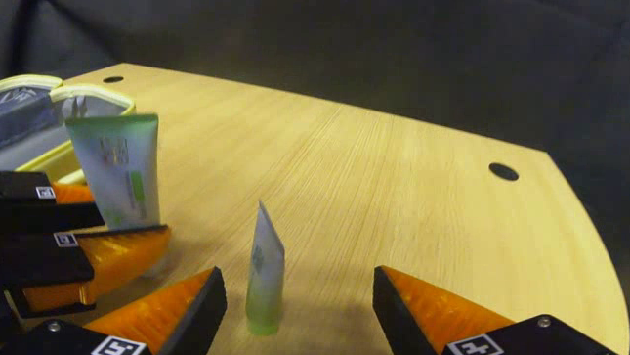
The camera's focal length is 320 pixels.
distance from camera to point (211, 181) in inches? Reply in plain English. 14.2 in from the camera.
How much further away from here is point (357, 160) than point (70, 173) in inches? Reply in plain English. Around 7.2 in, I think.
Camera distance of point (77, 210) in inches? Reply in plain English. Roughly 6.6 in.
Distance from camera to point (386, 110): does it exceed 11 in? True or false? True.
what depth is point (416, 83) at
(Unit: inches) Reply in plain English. Somewhere near 20.3 in.
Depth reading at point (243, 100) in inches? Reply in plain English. It's 22.4 in away.
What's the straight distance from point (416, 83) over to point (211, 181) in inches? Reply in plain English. They're about 15.5 in apart.
